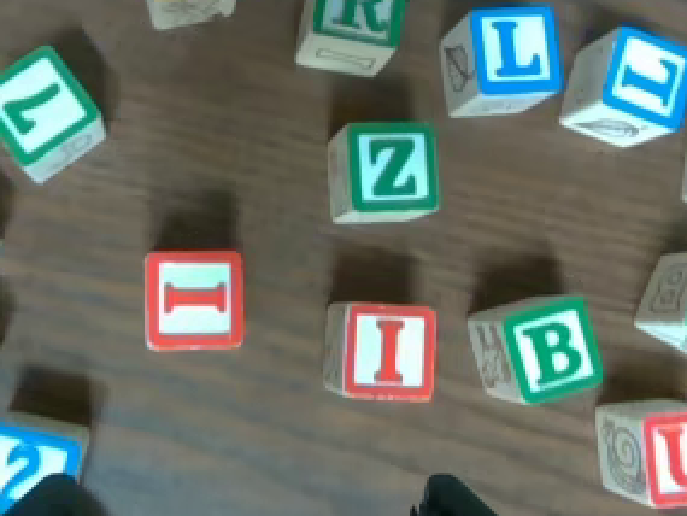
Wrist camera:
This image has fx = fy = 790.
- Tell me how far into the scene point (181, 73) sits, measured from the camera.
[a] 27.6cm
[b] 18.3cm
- a
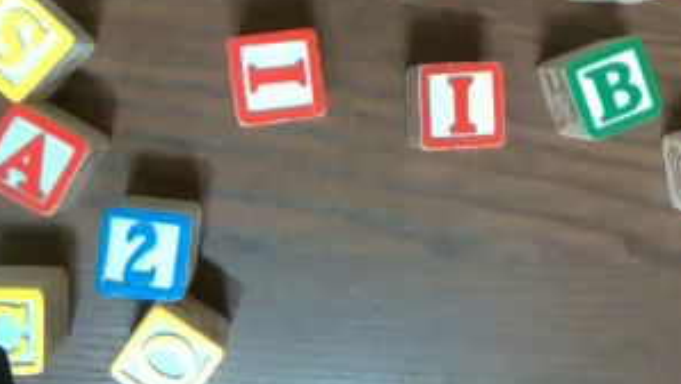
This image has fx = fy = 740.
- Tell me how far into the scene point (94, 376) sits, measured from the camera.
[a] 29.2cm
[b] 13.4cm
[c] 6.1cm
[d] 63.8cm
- a
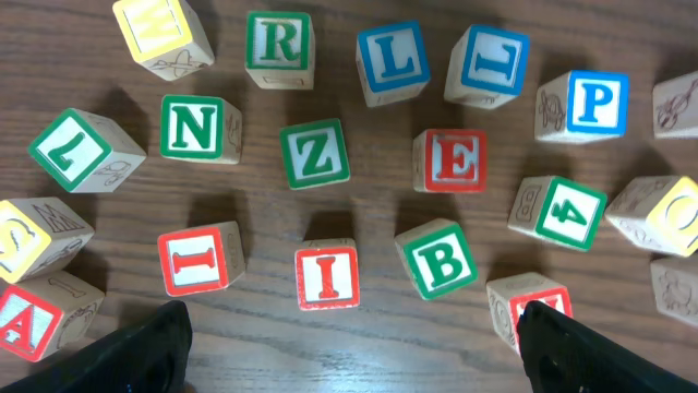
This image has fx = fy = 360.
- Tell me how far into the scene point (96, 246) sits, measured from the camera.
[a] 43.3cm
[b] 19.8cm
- b
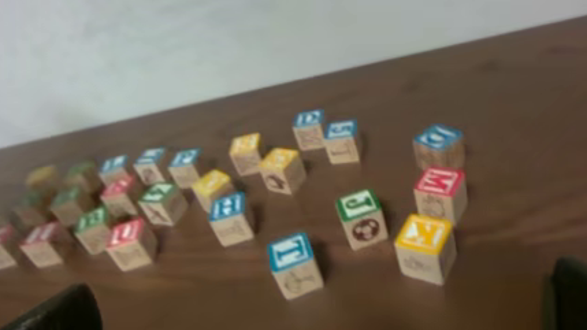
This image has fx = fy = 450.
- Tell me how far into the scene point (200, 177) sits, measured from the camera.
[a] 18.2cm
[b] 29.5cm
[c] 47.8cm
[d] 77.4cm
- c
